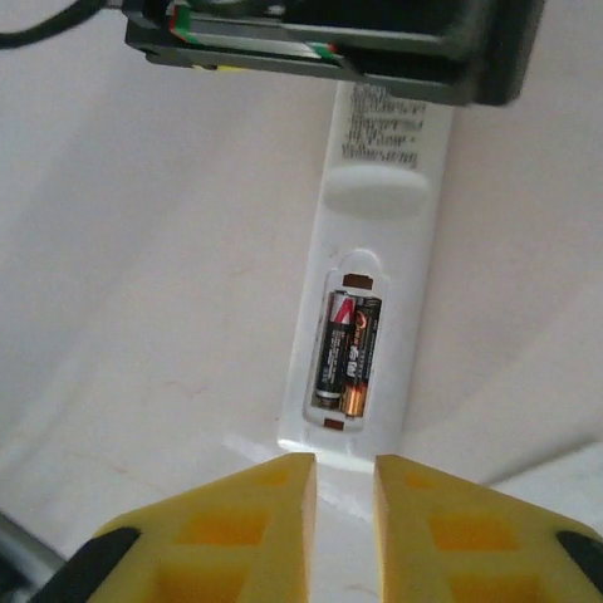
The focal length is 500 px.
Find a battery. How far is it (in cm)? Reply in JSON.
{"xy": [368, 308], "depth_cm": 19.2}
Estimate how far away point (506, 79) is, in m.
0.113
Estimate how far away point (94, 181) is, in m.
0.257
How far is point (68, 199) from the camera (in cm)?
26.1
